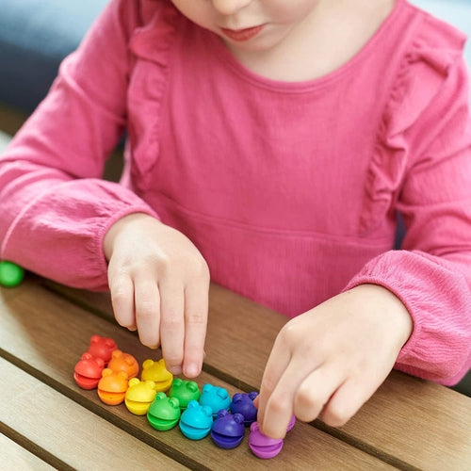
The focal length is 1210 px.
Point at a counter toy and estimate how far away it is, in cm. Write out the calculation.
Location: (164, 412)
Endpoints: (161, 430), (166, 395)
Size in the image = √((166 - 161)² + (430 - 395)²) = 35 px
True size ≈ 2.3 cm
Distance from the camera = focal length · true size / size in the image = 1210 · 2.3 / 35 = 79.5 cm
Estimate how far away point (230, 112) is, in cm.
98.5
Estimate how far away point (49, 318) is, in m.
0.897
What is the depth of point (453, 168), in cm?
91.2
